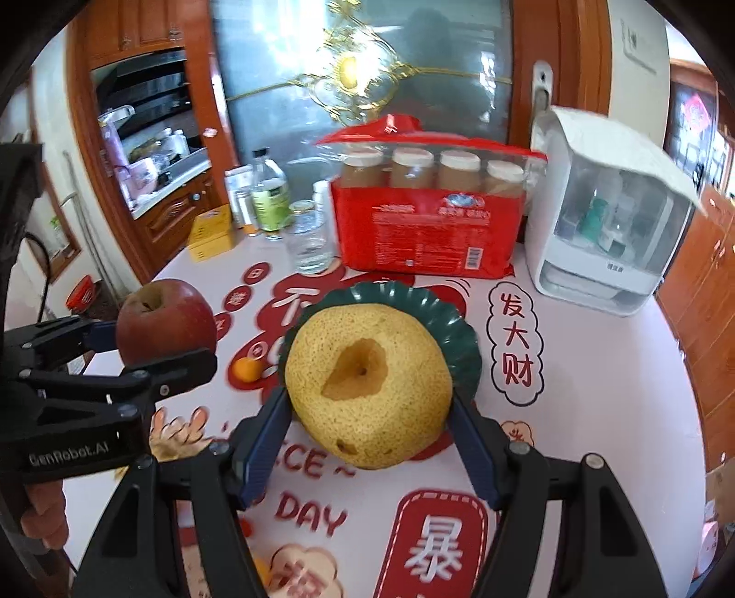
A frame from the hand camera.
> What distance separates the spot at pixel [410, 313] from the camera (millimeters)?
374 mm
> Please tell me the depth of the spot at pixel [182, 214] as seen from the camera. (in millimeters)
1215 mm
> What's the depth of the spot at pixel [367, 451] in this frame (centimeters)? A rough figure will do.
9 cm
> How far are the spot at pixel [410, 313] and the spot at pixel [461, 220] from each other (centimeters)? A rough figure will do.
15 cm
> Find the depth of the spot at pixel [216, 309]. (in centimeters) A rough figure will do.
43 cm
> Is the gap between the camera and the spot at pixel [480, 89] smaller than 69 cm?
yep
